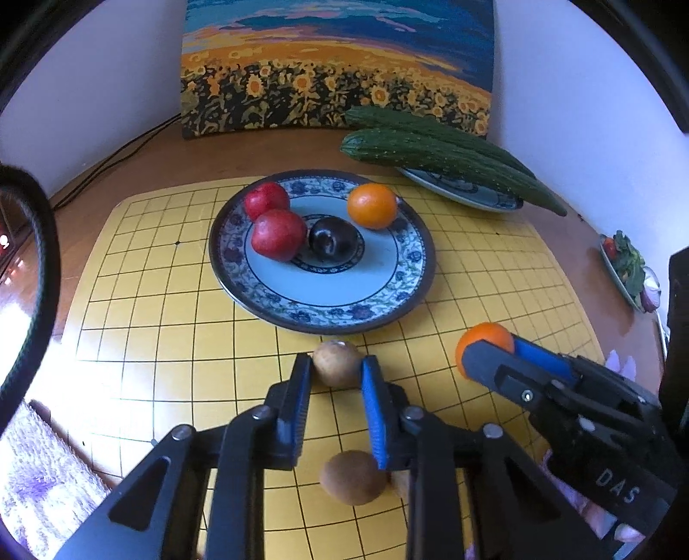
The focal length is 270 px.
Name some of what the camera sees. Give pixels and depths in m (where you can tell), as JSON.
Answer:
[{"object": "patterned plate", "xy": [327, 310], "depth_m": 0.144}, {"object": "sunflower painting", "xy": [336, 69], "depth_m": 0.258}, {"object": "salad dish", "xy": [627, 267]}, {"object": "brown kiwi", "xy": [336, 362], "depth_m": 0.109}, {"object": "dark plum", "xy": [333, 242], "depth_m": 0.148}]

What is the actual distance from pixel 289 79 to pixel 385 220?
261mm

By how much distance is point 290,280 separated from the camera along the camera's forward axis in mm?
153

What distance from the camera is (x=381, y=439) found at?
71mm

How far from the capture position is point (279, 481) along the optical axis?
0.315 ft

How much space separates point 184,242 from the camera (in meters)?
0.166

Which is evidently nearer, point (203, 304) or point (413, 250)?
point (203, 304)

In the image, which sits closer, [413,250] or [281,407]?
[281,407]

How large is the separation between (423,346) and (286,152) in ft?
0.802

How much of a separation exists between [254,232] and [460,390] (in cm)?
14.9

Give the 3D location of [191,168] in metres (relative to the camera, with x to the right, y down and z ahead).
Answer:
(-0.153, -0.135, 0.230)

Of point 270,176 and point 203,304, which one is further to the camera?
point 270,176

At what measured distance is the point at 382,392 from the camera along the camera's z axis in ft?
0.294

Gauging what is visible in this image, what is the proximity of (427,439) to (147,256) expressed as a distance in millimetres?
198

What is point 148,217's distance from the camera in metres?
0.177

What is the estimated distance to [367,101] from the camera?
0.967 feet

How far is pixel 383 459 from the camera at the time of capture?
6.5 cm

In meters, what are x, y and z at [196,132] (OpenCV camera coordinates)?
(-0.184, -0.216, 0.268)
